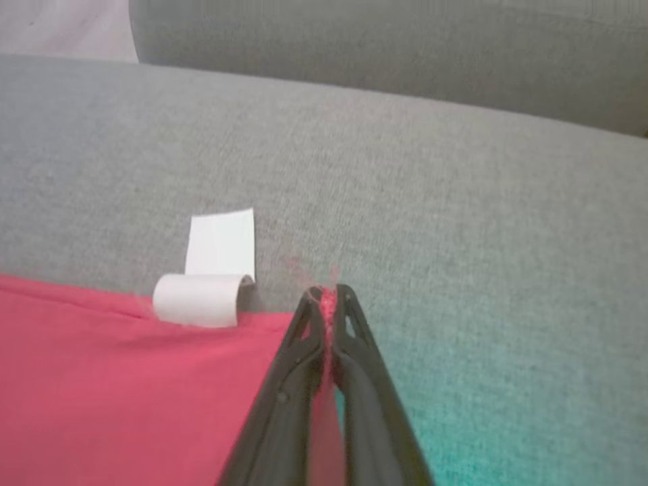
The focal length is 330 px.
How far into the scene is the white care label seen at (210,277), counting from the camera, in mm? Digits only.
109
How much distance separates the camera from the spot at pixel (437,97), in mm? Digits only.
319
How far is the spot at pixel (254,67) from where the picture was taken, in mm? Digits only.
341
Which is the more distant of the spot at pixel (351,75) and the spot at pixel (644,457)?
spot at pixel (351,75)
